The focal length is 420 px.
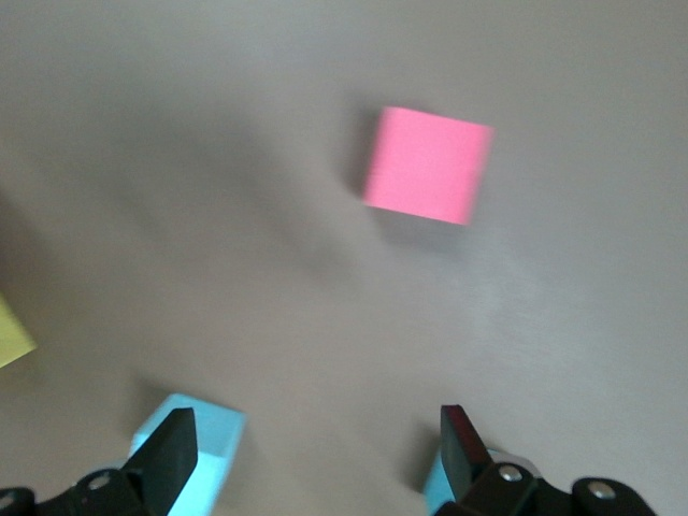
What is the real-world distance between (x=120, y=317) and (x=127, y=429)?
9.7cm

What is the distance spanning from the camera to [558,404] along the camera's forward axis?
0.337 metres

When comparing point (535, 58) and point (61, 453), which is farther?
point (61, 453)

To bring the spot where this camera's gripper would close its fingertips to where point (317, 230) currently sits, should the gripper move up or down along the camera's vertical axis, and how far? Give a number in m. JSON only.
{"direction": "up", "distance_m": 0.082}

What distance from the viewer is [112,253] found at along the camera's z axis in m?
0.320

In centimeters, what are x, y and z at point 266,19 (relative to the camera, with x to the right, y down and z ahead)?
(-5.7, -16.9, 29.1)

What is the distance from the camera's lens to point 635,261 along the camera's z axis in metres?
0.316

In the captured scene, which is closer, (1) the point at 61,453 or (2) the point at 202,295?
(2) the point at 202,295

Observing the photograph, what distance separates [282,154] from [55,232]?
18.6 centimetres

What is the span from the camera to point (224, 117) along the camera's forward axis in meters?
0.302

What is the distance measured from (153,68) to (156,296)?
0.169m

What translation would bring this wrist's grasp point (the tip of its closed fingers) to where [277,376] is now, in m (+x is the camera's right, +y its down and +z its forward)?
(-0.045, 0.035, 0.172)

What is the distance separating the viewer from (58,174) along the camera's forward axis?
0.310 meters

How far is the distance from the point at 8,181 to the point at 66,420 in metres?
0.197

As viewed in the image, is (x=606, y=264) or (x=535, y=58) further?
(x=606, y=264)

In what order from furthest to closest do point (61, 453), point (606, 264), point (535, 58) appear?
point (61, 453) > point (606, 264) > point (535, 58)

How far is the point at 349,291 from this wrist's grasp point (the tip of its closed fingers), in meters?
0.164

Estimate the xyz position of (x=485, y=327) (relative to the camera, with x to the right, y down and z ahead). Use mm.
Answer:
(109, 53, 327)

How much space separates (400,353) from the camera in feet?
1.086

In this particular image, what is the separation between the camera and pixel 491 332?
1.074 ft

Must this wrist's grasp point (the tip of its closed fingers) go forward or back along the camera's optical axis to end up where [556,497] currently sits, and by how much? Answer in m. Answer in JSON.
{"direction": "back", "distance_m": 0.062}

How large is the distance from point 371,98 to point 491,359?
0.727 feet

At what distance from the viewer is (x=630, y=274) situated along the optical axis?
318 mm

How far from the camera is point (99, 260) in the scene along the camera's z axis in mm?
321

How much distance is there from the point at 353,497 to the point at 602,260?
28.0 cm

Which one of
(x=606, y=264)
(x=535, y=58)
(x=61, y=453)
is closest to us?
(x=535, y=58)

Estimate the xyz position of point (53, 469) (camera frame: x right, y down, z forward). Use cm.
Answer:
(-24.8, 17.8, 34.9)
